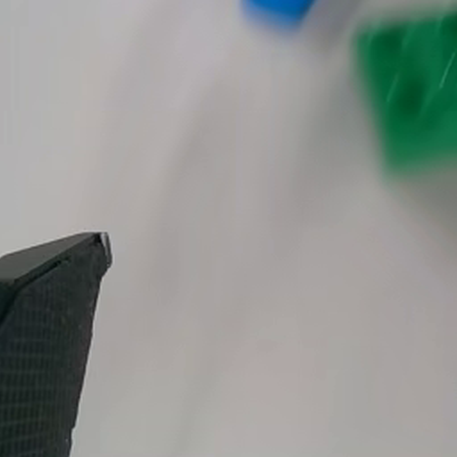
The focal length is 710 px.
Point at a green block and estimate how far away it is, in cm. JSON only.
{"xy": [441, 90], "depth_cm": 15.6}
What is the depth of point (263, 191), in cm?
17.3
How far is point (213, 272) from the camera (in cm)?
16.6
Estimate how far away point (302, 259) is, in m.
0.166
